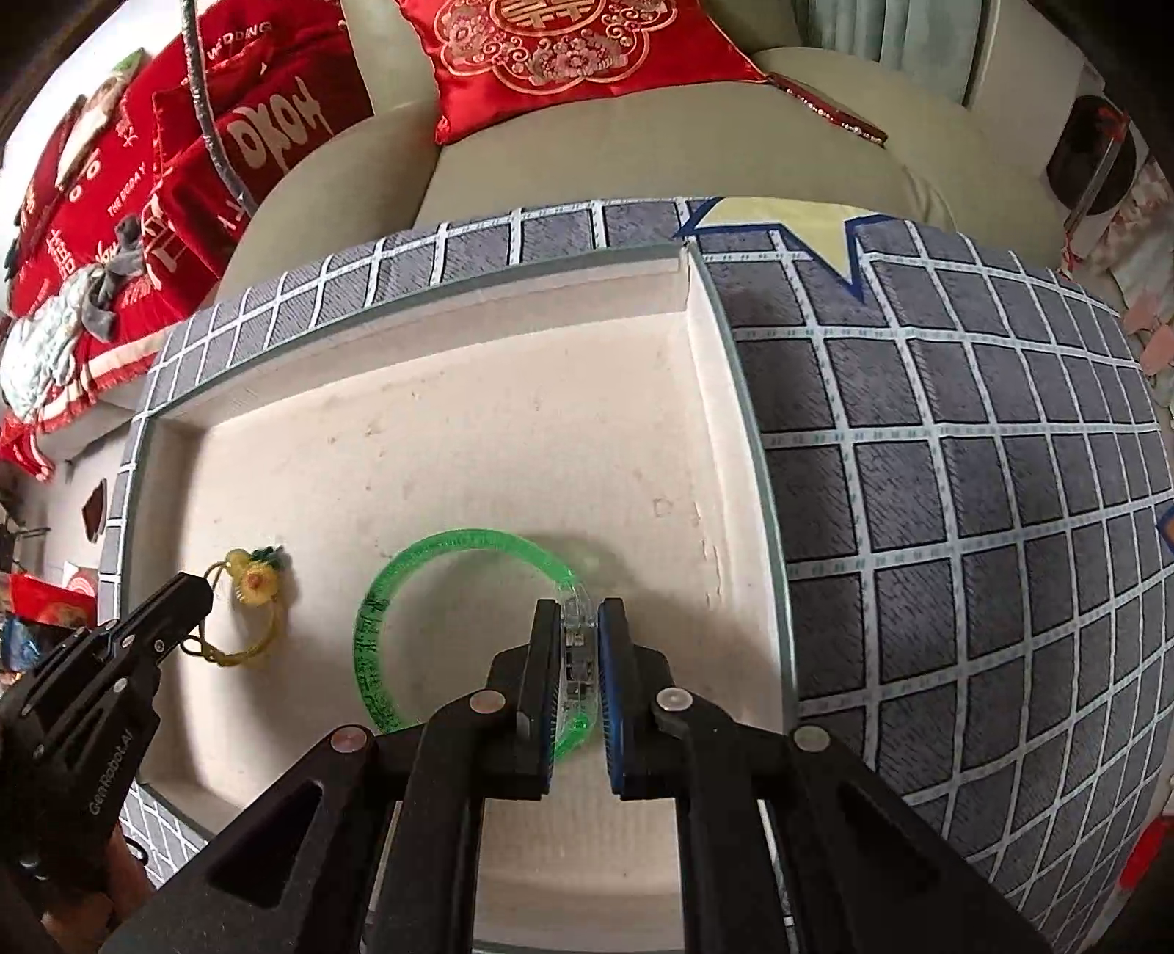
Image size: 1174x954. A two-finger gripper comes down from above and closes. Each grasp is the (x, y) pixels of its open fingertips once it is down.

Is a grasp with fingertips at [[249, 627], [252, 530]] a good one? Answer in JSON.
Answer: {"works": true}

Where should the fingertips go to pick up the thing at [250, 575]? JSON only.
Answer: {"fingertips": [[250, 629], [258, 528]]}

